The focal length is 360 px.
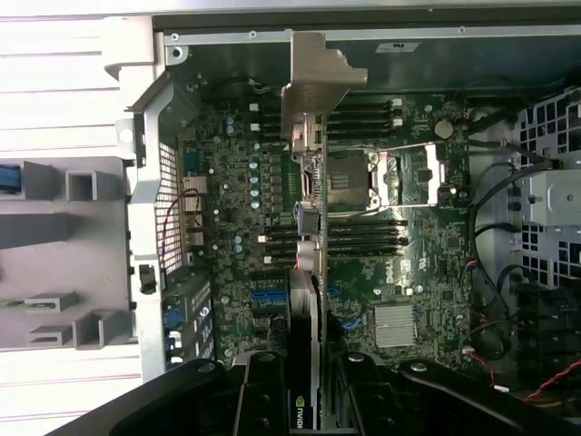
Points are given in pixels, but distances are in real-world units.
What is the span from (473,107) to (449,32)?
0.194 metres

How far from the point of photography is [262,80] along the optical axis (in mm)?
332

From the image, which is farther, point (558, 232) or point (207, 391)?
point (558, 232)

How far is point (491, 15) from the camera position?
0.766ft

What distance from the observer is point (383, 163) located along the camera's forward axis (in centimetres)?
37.3

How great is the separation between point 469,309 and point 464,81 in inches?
9.47

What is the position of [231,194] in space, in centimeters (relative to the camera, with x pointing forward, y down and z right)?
(38.1, -2.9, -6.2)

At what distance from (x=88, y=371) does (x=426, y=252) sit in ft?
1.319

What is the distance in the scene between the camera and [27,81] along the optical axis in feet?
1.266

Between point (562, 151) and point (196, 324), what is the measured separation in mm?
378

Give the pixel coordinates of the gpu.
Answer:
(310, 182)

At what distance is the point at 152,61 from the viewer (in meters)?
0.225

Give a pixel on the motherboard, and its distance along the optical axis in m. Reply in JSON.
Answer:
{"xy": [236, 209], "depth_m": 0.380}

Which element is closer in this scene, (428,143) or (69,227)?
(428,143)

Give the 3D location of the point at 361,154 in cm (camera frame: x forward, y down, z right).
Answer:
(38.2, -7.2, 7.7)

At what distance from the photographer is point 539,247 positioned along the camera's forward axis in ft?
1.230

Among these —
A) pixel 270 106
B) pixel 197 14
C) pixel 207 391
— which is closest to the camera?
pixel 207 391

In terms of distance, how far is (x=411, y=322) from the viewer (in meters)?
0.388

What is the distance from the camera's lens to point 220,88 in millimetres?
339
